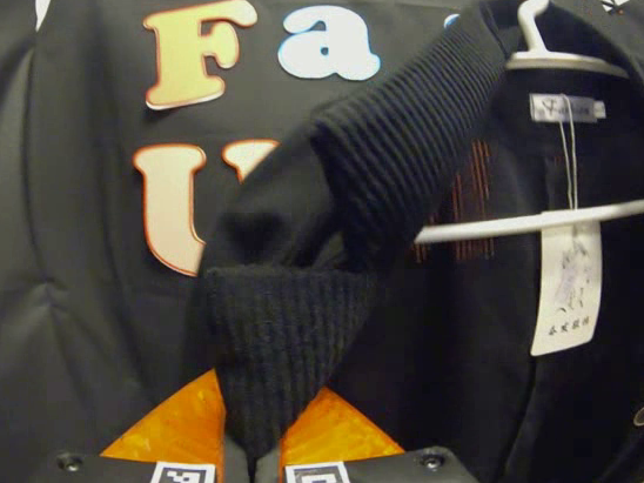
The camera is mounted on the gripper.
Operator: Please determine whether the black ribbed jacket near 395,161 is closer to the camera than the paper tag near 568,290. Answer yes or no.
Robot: yes
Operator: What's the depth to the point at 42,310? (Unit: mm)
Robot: From the lens, the point at 42,310 is about 695 millimetres away.
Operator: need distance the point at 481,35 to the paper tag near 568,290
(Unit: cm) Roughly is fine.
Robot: A string stretched from the point at 481,35 to the paper tag near 568,290 would measure 16 centimetres.
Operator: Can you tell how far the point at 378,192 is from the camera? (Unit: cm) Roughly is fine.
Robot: The z-distance from the camera to the point at 378,192 is 11 centimetres.
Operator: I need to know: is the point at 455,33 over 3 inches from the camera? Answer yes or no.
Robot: yes
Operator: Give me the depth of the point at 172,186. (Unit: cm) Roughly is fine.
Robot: From where the picture was taken, the point at 172,186 is about 75 centimetres away.
